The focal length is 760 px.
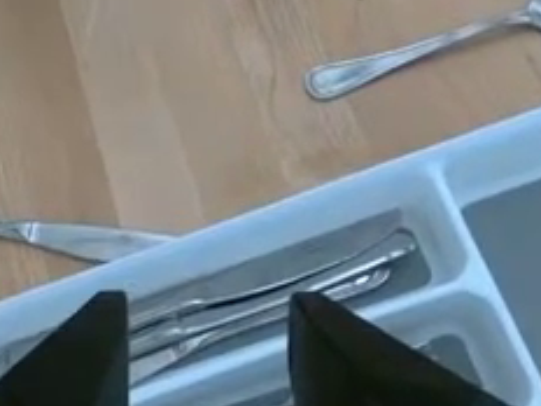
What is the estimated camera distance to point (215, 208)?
411 millimetres

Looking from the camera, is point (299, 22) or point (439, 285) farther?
point (299, 22)

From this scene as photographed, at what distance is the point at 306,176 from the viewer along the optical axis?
1.357 ft

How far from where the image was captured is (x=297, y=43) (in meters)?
0.44

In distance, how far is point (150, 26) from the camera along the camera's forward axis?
1.499 ft

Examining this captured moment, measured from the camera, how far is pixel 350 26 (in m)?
0.44

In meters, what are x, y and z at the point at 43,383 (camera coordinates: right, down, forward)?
(-0.023, 0.018, 0.073)

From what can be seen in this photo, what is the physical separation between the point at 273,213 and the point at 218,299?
2.16 inches

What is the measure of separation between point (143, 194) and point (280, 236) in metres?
0.09

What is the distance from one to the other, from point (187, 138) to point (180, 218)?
48mm

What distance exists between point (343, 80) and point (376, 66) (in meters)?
0.02

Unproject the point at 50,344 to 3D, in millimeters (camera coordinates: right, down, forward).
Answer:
(-25, 16, 84)

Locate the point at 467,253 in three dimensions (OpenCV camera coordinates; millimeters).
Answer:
(83, 22, 346)

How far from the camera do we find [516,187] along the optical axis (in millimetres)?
396

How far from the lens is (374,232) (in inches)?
15.02

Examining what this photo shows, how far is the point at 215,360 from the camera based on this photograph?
14.52 inches

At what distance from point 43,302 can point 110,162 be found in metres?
0.10

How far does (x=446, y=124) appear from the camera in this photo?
0.42 metres

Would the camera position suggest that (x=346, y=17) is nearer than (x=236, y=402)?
No

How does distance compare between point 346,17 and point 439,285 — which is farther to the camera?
point 346,17

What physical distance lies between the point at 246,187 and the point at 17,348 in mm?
149
